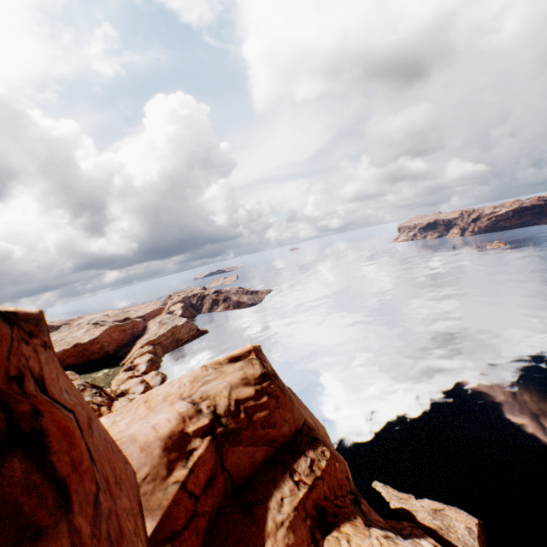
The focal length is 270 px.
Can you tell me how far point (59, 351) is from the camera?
7488cm

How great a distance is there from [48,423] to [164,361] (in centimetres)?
8406

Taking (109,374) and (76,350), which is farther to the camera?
(76,350)

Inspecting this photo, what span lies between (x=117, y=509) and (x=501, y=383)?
167ft

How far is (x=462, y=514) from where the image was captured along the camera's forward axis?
24125 millimetres

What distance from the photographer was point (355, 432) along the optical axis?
121 ft

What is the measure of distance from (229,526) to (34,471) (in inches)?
503

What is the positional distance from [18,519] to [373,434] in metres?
41.1

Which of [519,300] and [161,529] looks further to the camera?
[519,300]

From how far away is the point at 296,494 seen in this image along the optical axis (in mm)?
14094

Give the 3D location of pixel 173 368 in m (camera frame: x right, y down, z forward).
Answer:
(-26.58, 25.22, 72.38)

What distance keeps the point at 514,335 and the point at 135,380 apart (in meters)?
78.0

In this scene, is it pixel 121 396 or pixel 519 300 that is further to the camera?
pixel 519 300

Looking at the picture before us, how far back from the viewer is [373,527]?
14.2m

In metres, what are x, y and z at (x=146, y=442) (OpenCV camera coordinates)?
(-6.29, 8.36, 13.55)

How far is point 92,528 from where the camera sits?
3459 mm

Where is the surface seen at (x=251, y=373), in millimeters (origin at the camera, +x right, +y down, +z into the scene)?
(-1609, 7350, 20188)

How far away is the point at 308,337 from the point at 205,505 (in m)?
61.0

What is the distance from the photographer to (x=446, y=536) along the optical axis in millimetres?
21531

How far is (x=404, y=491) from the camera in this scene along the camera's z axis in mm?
27812

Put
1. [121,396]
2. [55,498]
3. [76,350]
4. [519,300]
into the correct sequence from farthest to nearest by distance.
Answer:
[76,350] → [519,300] → [121,396] → [55,498]

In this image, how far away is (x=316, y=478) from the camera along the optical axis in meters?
15.0

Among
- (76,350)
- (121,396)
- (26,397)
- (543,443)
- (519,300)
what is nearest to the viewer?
(26,397)
